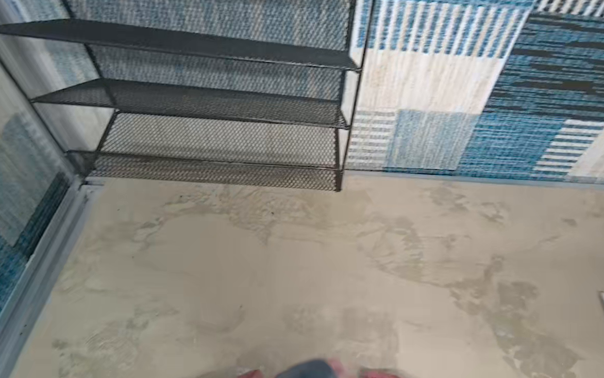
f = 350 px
> Which object has the greater depth, point <148, 136> or point <462, 30>? Use a full sentence.
Of point <148, 136> and point <462, 30>, the more distant from the viewpoint is point <148, 136>.
> How far from the camera would you say point <569, 115> is in centimeters? Use a full sentence.
The z-distance from the camera to point <569, 115> is 51.2 cm.
> So how far is point <462, 30> from point <546, 94> in centimeters? Use a full sentence.
As the crow flies, point <462, 30> to point <546, 94> is 17.6 cm.
> Depth reading at point <123, 115> in centimeters? Use a full sentence.
The distance from the camera to point <123, 115> is 52.7 cm.
> distance from camera to point <397, 93> in centimeters? Use a full sentence.
Point <397, 93> lies at roughly 50.5 cm from the camera.
> Please tell me the depth of point <546, 94> as seen from the camera. Report lengths in centimeters. Use a full sentence.
The camera sees point <546, 94> at a depth of 49.1 cm.
